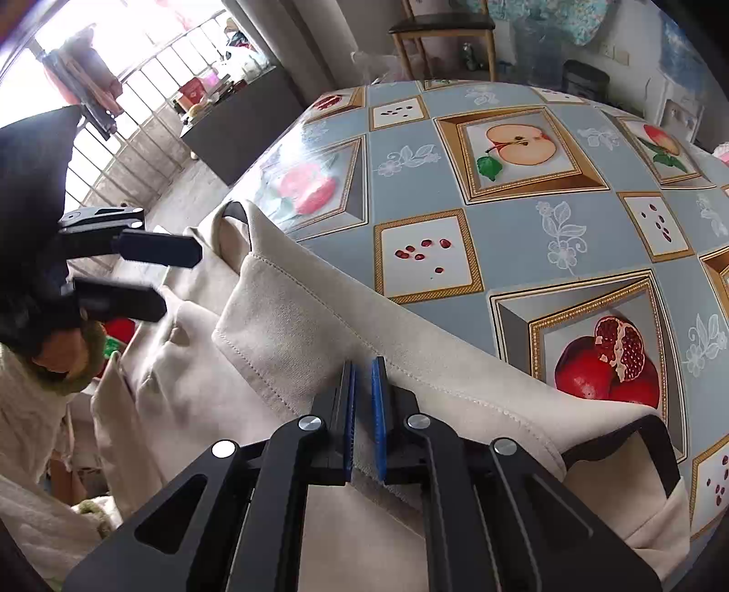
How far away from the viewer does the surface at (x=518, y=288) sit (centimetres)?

15.1 cm

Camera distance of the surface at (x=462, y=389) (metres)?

0.111 m

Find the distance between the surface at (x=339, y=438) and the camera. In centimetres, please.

7.6 cm

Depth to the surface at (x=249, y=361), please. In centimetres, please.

12.7 cm

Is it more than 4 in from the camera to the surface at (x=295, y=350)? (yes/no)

yes

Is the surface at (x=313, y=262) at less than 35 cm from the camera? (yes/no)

yes

